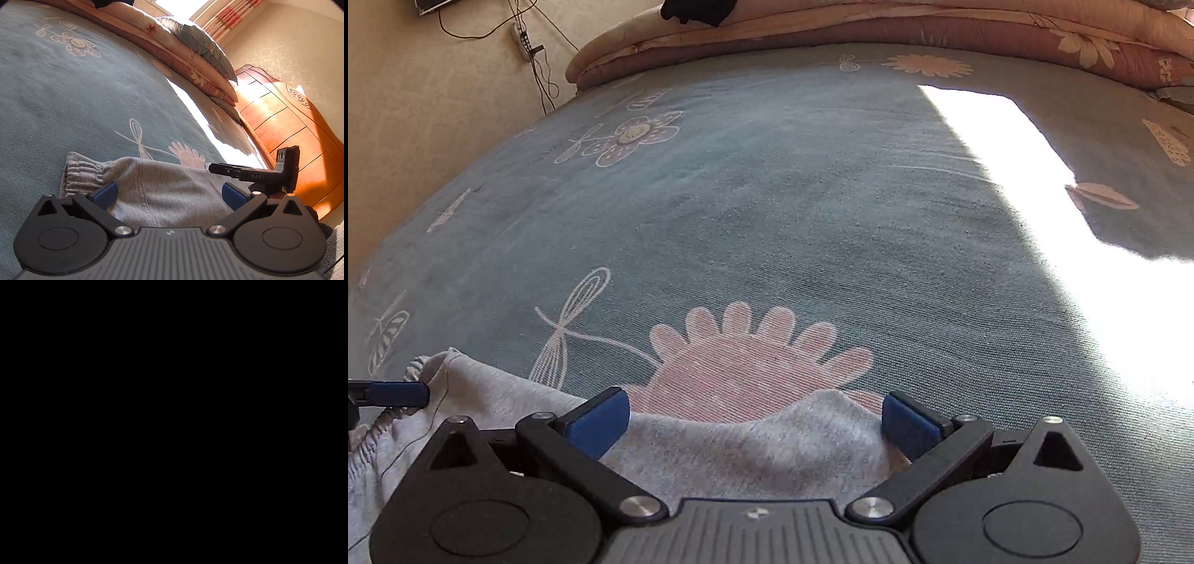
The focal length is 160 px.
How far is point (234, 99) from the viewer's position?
4.065 ft

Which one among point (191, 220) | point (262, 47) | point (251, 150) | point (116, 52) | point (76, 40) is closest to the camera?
point (191, 220)

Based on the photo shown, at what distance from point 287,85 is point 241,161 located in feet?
3.88

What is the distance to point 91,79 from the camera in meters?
0.28

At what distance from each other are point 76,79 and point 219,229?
1.049 ft

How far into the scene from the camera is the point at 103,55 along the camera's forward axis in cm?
40.2

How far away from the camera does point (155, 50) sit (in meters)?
0.84

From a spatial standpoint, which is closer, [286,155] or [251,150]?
[286,155]

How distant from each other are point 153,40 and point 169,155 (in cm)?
80.6

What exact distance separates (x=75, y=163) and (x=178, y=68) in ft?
3.22

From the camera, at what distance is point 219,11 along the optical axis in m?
1.75

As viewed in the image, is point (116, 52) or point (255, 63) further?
point (255, 63)

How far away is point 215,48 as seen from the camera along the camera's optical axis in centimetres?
91.4

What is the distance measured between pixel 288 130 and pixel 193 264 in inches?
51.46

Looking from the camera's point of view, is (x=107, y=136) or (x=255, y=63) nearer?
(x=107, y=136)

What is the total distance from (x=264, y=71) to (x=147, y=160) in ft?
6.08

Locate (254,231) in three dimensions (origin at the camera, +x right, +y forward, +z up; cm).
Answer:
(3.6, 5.5, -3.7)

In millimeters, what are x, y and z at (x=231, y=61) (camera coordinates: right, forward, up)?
(902, 2020, 1244)

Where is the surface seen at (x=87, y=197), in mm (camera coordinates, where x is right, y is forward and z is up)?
(-57, 96, -36)

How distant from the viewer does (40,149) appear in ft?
0.44

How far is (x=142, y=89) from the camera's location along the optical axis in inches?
16.51

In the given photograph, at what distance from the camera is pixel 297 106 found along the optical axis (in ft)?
3.33

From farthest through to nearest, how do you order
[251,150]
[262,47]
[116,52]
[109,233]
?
1. [262,47]
2. [251,150]
3. [116,52]
4. [109,233]
